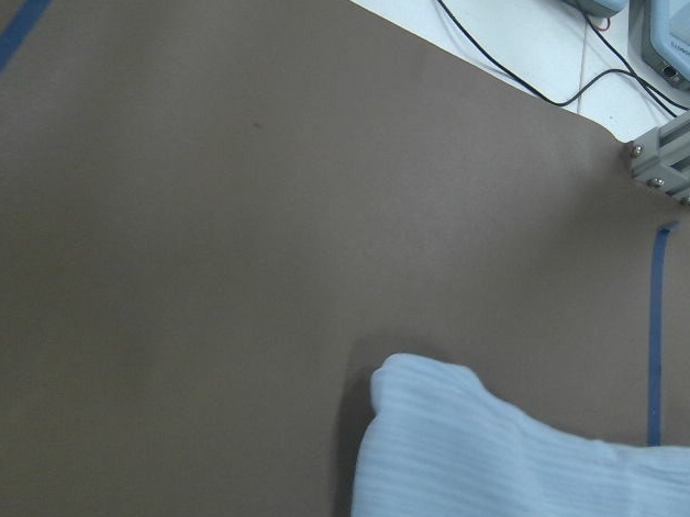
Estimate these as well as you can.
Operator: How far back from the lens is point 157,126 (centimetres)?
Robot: The camera sees point 157,126 at a depth of 25.7 cm.
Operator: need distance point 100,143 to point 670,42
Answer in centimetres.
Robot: Straight-line distance, point 100,143 to point 670,42: 64.3 cm.
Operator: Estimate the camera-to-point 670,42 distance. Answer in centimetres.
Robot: From the viewpoint of this photo, point 670,42 is 59.6 cm away.
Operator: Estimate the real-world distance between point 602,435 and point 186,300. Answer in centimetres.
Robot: Measured point to point, point 602,435 and point 186,300 are 23.9 cm apart.
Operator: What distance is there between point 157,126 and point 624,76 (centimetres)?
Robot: The distance of point 157,126 from point 624,76 is about 54.5 cm.
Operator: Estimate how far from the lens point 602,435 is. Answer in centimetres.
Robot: Looking through the camera, point 602,435 is about 28.7 cm away.
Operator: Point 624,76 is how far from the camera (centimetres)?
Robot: Point 624,76 appears at a camera distance of 58.2 cm.
